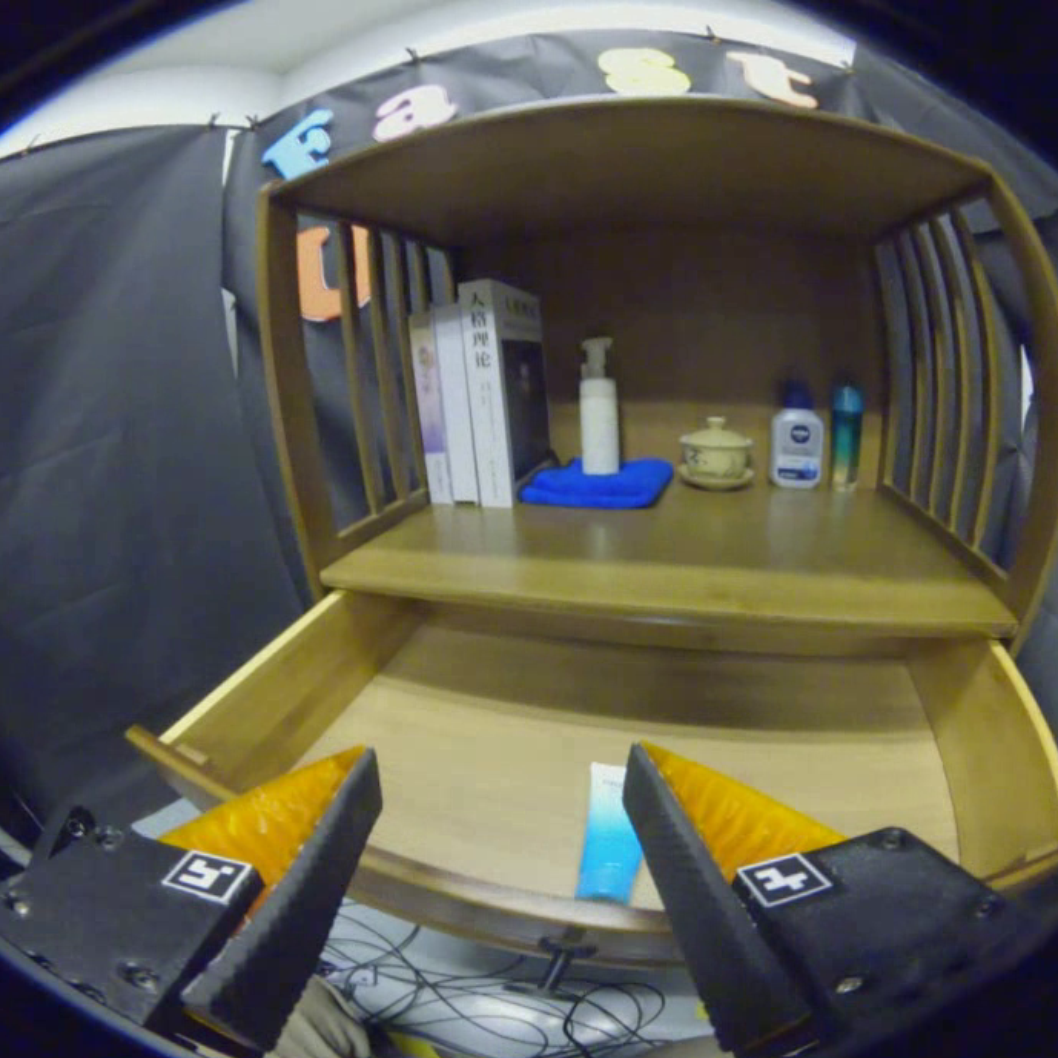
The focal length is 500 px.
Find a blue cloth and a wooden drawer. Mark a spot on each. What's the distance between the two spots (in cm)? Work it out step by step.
Blue cloth: pixel (558, 489), depth ≈ 49.6 cm
Wooden drawer: pixel (886, 731), depth ≈ 26.9 cm
Gap across the image ≈ 33.0 cm
Depth gap = 49.6 − 26.9 = 22.7 cm
Total distance = √(gap across the image² + depth gap²) = √(33.0² + 22.7²) = 40.1 cm
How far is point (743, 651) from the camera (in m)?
0.40
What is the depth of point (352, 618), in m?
0.39
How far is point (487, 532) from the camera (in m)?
0.44
